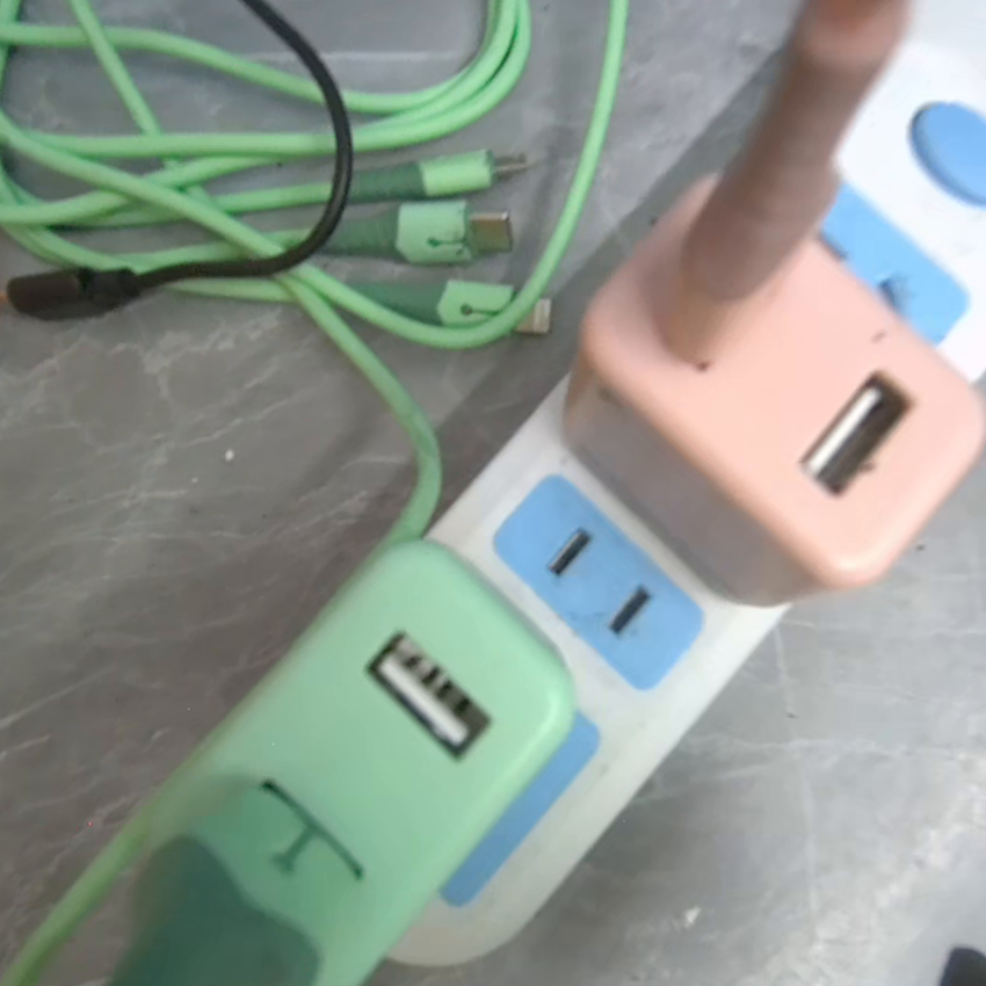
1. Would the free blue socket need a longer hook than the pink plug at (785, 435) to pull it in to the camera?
yes
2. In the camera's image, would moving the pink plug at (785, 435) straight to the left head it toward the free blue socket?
yes
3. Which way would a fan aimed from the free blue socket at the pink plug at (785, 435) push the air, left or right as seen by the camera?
right
